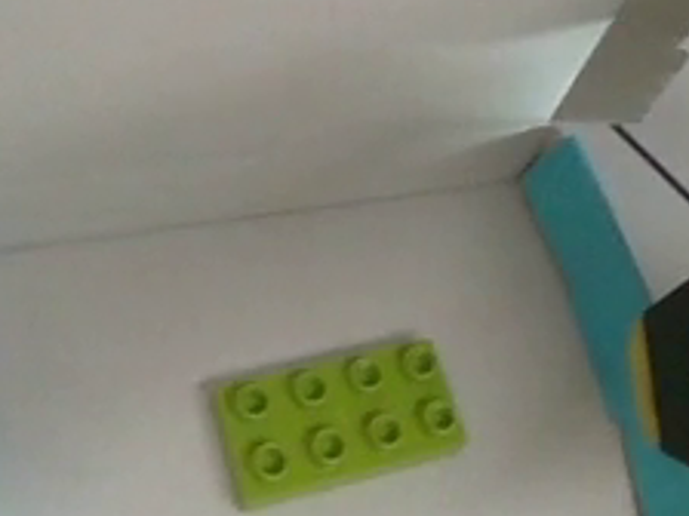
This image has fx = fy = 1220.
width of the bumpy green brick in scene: 3.3 cm
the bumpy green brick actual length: 6.4 cm
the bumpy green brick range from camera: 33.5 cm
